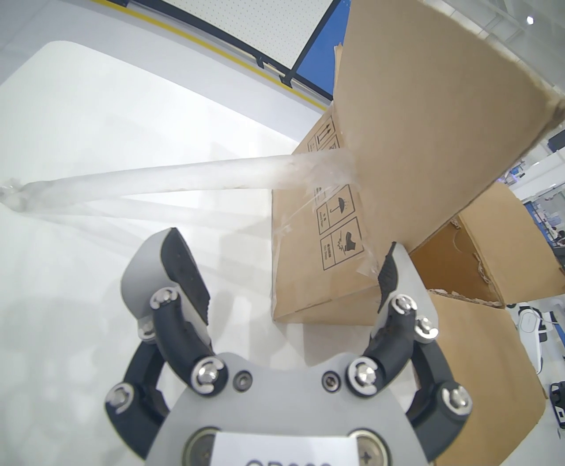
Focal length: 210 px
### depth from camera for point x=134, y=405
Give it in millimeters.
62 mm.

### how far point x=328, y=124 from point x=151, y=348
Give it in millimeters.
271 mm.

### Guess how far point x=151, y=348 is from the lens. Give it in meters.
0.078 m.

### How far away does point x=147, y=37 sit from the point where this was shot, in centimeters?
129.5 cm.

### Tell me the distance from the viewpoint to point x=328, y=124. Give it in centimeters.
25.6 cm.

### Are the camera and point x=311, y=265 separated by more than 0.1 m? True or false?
True.

